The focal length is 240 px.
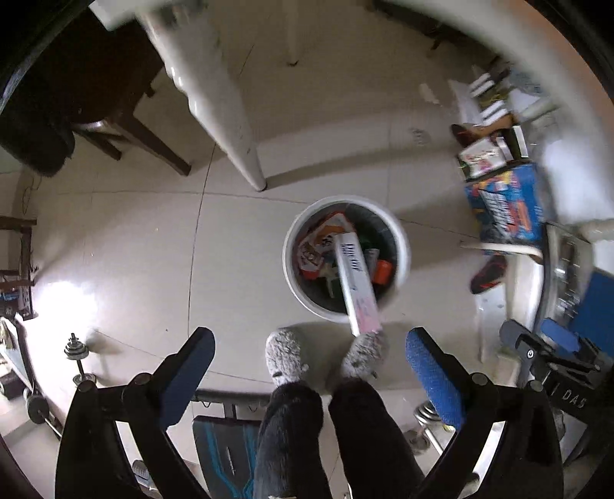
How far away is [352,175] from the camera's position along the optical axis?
0.72 metres

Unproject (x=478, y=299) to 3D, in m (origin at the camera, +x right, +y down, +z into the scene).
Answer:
(0.672, 0.151, 0.741)

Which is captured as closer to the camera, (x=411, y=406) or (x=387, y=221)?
(x=387, y=221)

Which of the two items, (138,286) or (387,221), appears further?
(138,286)

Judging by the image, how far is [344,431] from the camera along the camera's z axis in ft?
1.43

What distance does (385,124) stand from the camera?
28.35 inches

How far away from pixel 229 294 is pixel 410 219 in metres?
0.64

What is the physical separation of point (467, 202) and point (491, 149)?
25.4 cm

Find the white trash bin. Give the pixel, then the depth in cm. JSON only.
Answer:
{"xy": [294, 276], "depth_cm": 44.2}

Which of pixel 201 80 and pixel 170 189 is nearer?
pixel 201 80

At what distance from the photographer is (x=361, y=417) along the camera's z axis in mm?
454

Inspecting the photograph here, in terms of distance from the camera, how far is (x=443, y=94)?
0.73 meters

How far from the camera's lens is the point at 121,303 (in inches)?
26.58

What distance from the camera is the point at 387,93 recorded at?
0.72 meters

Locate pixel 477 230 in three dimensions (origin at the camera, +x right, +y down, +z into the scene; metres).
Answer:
(0.664, -0.123, 0.742)

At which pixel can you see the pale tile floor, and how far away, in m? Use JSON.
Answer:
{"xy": [127, 246], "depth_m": 0.676}

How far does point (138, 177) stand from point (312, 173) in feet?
2.16

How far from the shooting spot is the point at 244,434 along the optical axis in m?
0.60

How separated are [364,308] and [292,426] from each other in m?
0.31
